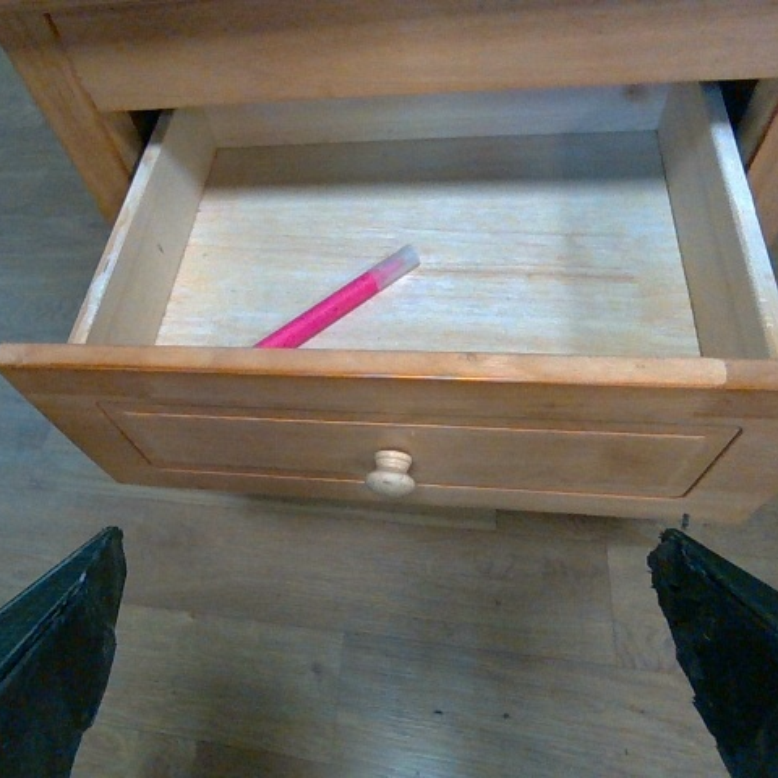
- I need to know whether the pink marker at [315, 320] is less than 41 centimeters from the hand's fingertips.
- Yes
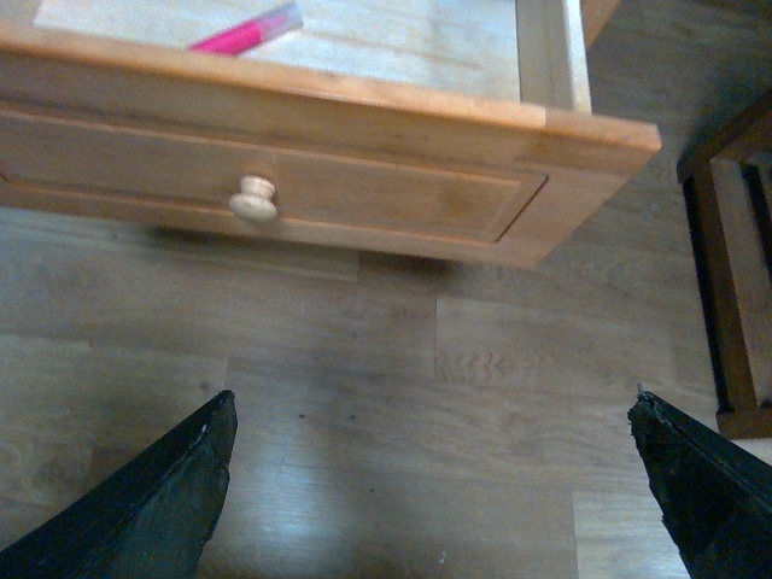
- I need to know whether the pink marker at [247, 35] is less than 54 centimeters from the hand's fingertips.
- Yes
